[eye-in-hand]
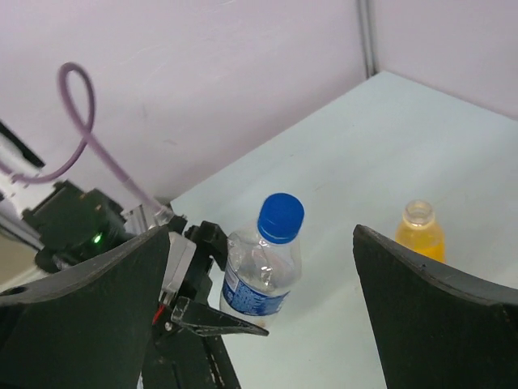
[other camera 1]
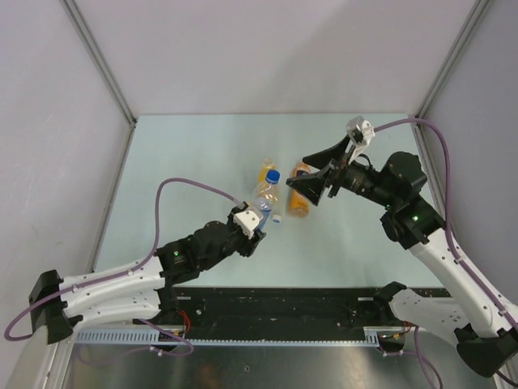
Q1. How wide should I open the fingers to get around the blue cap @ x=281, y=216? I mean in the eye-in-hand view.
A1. 2.8 cm

